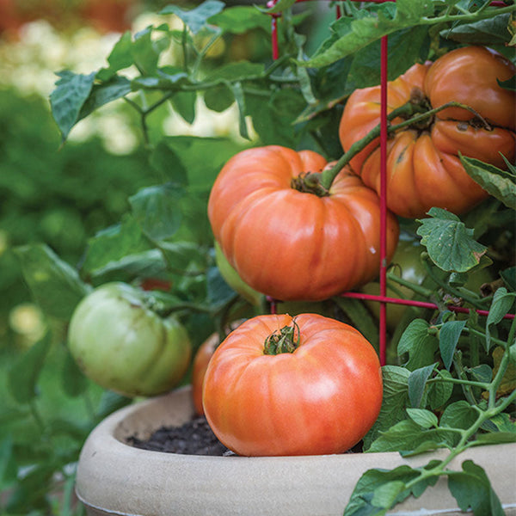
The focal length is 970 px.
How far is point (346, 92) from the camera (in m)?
0.596
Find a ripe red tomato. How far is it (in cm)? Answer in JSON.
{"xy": [296, 226], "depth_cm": 54.2}
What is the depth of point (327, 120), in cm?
62.9
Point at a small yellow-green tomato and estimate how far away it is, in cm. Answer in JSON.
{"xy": [127, 342], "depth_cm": 66.3}
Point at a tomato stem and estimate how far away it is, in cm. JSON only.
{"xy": [374, 133], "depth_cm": 55.1}
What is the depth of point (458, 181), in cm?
53.8
